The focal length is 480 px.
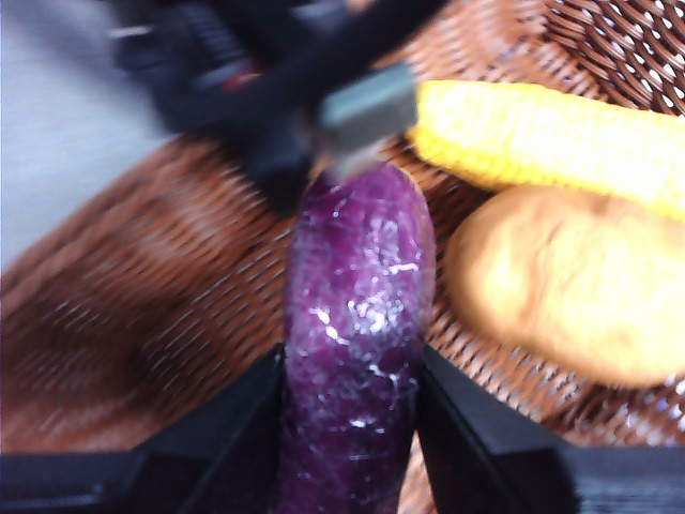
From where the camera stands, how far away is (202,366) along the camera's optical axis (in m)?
0.204

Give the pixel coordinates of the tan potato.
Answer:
(557, 283)

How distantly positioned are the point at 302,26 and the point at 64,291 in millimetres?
122

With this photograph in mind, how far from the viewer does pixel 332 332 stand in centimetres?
9.4

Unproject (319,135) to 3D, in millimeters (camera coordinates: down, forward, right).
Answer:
(-28, 113, -7)

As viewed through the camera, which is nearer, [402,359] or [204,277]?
[402,359]

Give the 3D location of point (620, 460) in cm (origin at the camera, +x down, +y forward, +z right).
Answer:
(2.3, 5.6, 3.1)

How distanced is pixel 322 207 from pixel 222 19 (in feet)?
0.279

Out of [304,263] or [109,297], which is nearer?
[304,263]

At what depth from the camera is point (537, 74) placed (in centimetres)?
22.1

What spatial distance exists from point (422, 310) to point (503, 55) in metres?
0.165

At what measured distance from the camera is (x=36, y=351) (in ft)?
0.562

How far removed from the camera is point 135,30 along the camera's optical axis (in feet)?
0.565

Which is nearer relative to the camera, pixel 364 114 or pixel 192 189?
pixel 364 114

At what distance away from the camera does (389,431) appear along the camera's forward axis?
3.97 inches

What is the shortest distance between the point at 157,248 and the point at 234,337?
0.048 metres

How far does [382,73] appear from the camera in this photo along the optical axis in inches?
4.34

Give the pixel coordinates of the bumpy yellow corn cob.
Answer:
(546, 140)

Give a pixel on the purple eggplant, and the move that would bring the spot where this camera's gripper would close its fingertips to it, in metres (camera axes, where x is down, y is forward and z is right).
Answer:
(359, 333), offset (-0.012, -0.039, 0.002)

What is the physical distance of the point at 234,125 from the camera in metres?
0.144
